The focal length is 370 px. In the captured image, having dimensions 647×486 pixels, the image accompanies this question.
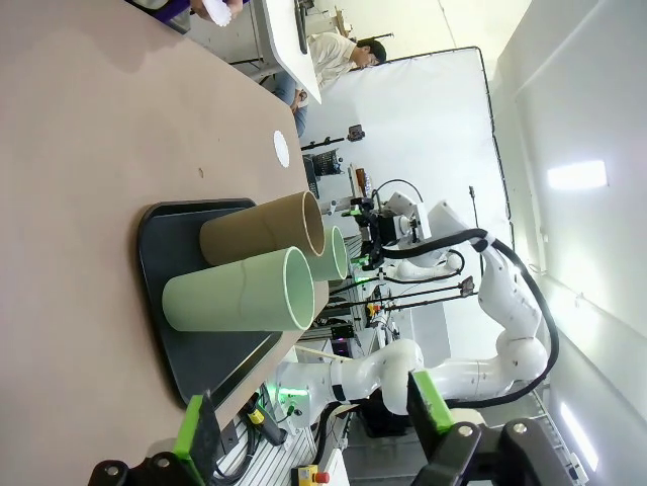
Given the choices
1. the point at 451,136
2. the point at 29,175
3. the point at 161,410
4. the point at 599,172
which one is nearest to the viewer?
the point at 29,175

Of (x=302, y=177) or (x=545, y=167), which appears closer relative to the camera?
(x=302, y=177)

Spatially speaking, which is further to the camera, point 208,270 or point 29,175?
point 208,270

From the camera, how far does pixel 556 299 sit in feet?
10.915

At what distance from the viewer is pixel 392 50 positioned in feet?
11.254

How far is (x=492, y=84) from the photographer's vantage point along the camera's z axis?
3.357 m

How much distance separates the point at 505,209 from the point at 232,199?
3.209 m

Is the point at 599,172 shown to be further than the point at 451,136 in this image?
No

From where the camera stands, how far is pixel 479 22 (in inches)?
125.58

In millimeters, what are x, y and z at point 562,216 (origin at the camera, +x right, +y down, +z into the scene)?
(2398, -338, 3025)

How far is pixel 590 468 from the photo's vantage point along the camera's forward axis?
2370 millimetres

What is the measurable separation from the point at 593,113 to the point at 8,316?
333.7 centimetres

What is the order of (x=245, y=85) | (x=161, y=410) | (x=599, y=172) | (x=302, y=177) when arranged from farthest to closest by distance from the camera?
(x=599, y=172) > (x=302, y=177) > (x=245, y=85) > (x=161, y=410)

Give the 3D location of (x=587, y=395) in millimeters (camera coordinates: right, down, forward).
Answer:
(2616, 1396, 2660)

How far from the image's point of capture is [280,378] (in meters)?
0.947

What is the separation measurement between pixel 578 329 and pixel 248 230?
12.076 feet

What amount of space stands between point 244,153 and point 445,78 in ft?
9.628

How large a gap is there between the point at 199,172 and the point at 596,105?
303.7 centimetres

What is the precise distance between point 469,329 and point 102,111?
348.8 centimetres

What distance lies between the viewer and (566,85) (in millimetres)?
2444

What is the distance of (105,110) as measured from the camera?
0.328m

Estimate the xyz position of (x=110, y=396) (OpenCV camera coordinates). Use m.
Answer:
(-0.192, 0.135, 0.285)

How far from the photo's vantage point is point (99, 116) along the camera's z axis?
0.319m
